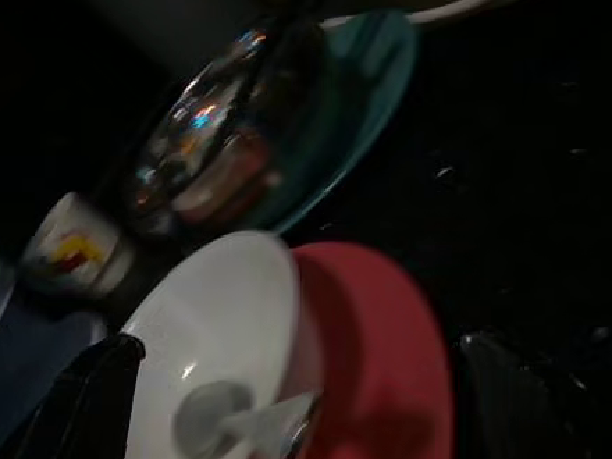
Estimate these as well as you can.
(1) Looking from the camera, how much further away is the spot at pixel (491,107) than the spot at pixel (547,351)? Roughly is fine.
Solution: 91mm
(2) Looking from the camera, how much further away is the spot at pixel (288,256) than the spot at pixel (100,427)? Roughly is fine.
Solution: 140mm
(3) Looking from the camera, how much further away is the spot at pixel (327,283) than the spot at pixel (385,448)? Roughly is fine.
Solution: 76mm
